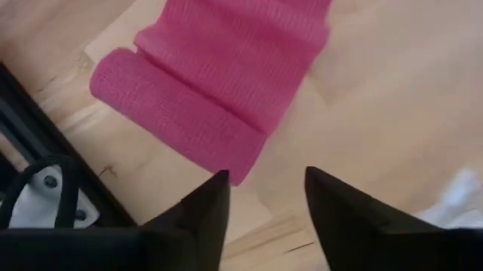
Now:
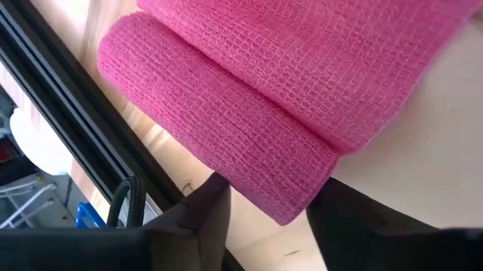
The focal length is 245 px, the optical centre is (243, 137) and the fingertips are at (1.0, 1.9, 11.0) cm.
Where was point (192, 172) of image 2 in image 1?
[117, 157]
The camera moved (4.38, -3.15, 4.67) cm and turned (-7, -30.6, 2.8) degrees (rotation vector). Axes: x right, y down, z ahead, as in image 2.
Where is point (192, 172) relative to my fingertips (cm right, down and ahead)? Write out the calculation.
Same point in image 1: (117, 157)
Lens distortion: small
Corrected for the turn = (117, 157) rotated by (7, 30.6, -2.8) degrees = (258, 128)
Parallax in x = 258 − 192 = 66 px
Pixels from centre = 258 − 243 = 15 px
Depth = (focal length × move right − pixels from centre × move ahead) / parallax = (245 × 4.38 − 15 × 4.67) / 66 = (1073.1 − 70.05) / 66 = 1003.05 / 66 = 15.2 cm
Right of the camera = (x − centre x) × depth / focal length = (192 − 243) × 15.2 / 245 = -3.2 cm
Down from the camera = (y − centre y) × depth / focal length = (172 − 137) × 15.2 / 245 = 2.2 cm
Offset = (right, down, depth) − fingertips = (-3.2, 2.2, 15.2) − (1.0, 1.9, 11.0) = (-4.2, 0.3, 4.2) cm
Between the fingers? no
